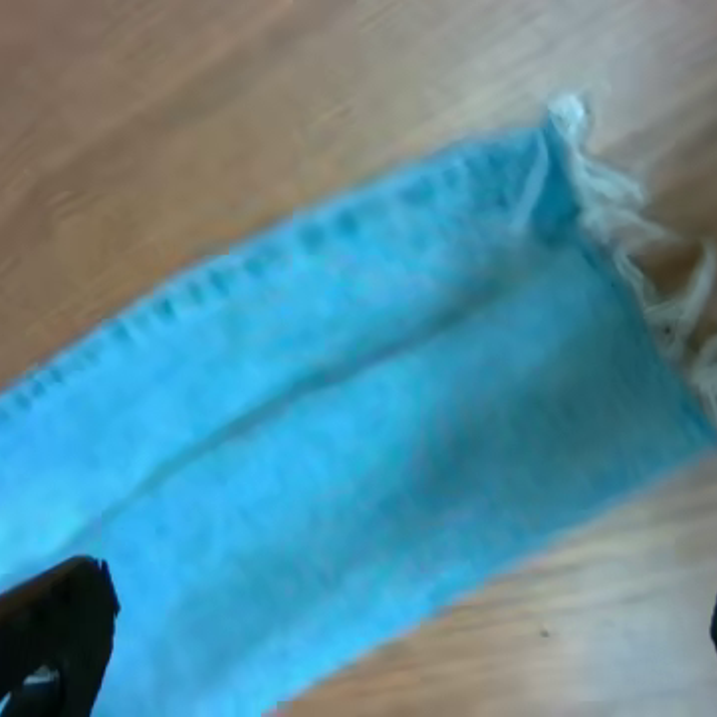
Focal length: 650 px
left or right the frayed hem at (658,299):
Right
